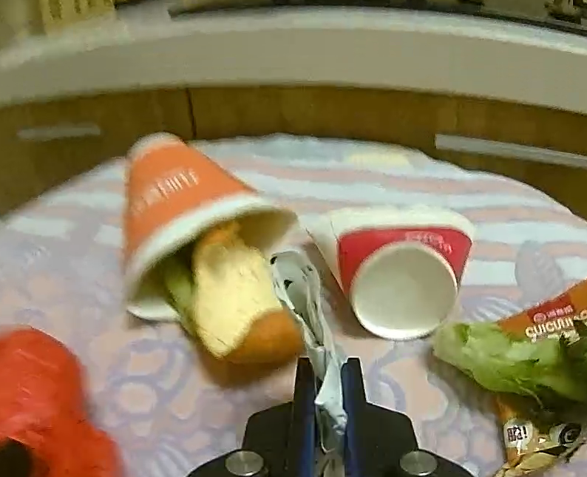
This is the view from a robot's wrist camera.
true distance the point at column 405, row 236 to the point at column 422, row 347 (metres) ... 0.06
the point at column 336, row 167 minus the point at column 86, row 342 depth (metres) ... 0.11
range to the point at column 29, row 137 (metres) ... 0.48
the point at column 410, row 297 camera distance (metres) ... 0.20
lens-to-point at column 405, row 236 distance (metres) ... 0.22
